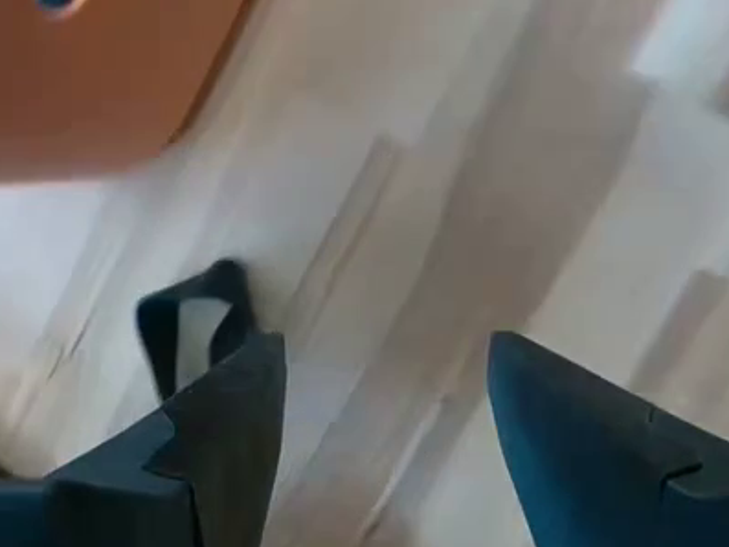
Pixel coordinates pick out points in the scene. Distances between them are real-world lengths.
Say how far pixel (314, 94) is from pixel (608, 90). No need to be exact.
Estimated: 9 centimetres.
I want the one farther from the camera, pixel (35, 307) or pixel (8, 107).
It would be pixel (35, 307).
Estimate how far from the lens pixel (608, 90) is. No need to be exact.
Around 17 centimetres.
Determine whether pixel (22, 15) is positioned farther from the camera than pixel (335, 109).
No.
